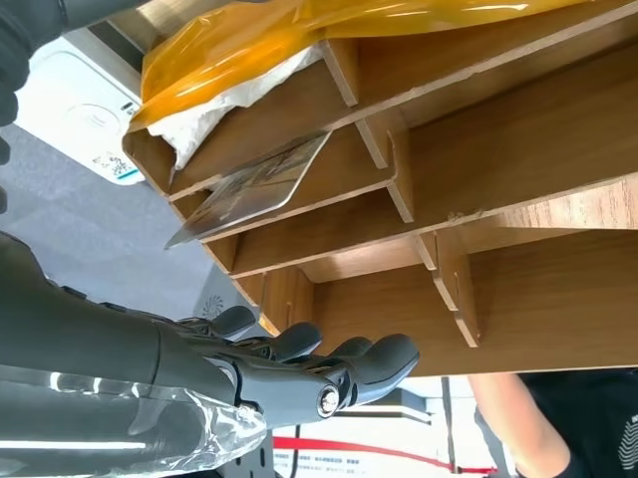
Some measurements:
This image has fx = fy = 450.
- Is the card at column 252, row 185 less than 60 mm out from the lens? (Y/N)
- N
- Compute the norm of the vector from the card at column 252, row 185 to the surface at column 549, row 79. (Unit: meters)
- roughly 0.119 m
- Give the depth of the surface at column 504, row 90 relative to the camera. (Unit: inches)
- roughly 7.0 in
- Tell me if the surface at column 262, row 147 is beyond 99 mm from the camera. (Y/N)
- Y
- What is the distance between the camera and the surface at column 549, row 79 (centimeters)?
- roughly 17.2 cm
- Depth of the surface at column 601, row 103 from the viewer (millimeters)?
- roughly 157 mm
